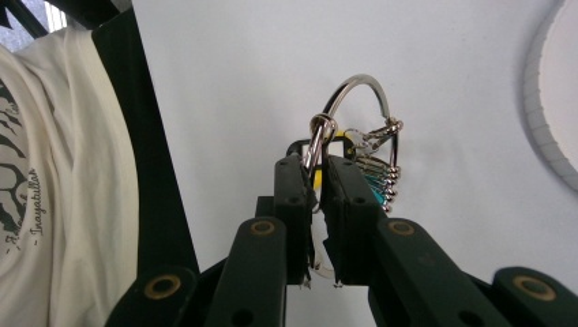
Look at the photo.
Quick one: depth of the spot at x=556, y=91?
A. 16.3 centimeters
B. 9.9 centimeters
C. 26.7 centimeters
A
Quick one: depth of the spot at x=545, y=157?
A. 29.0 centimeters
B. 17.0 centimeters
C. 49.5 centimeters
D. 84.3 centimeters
B
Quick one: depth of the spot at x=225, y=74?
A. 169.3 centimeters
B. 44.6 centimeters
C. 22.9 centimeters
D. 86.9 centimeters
C
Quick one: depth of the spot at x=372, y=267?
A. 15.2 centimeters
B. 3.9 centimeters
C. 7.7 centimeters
C
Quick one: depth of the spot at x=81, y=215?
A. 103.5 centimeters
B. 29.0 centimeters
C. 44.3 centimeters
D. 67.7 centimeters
B
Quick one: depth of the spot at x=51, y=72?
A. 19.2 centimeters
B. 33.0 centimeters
B
